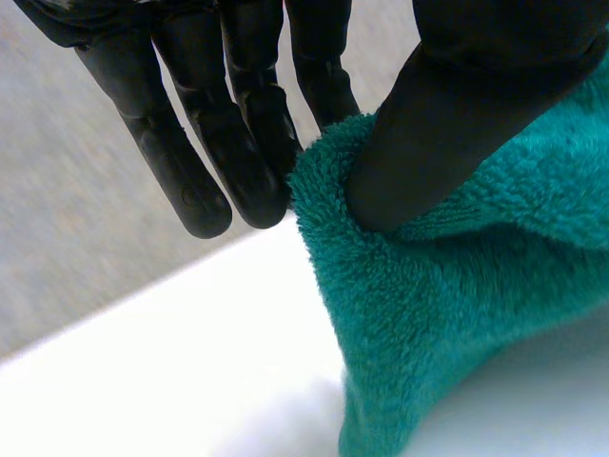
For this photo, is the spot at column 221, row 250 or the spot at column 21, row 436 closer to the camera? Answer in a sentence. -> That's the spot at column 21, row 436.
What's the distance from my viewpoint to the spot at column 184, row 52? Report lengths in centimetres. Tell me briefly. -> Roughly 12.0 centimeters from the viewpoint.
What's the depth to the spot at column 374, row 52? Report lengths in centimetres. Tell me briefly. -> 71.1 centimeters, roughly.
